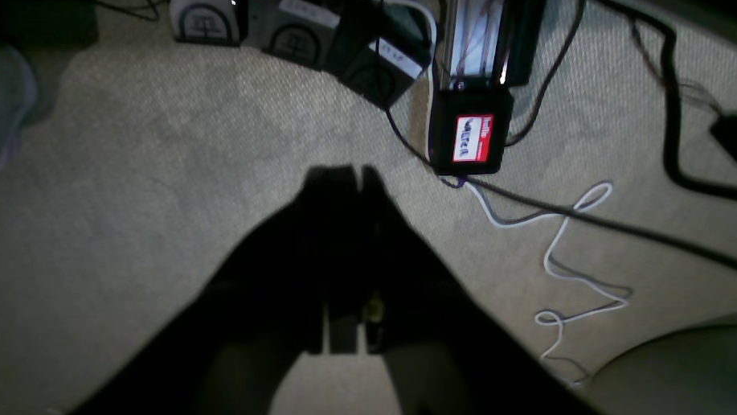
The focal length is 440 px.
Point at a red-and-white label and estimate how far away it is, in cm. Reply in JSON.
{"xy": [471, 125], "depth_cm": 62.1}
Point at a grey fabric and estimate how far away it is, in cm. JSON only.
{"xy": [182, 137], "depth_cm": 67.5}
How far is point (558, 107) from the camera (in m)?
0.676
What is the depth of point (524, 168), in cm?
73.8
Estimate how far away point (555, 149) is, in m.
0.717
